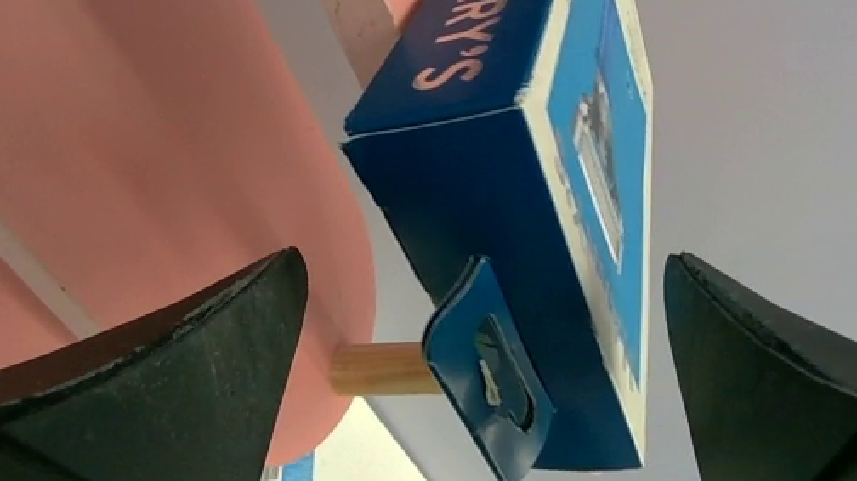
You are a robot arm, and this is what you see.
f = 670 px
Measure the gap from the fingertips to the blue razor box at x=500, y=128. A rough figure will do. Measured at the fingertips, my distance to the blue razor box at x=500, y=128 is 0.05 m.
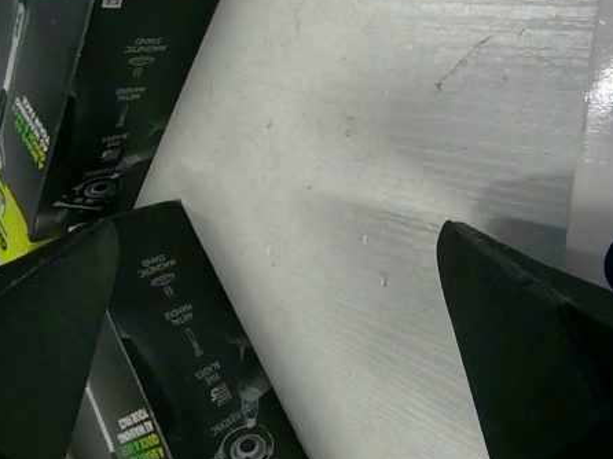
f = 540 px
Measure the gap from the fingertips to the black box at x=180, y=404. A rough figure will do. Measured at the fingertips, my distance to the black box at x=180, y=404 is 0.10 m.
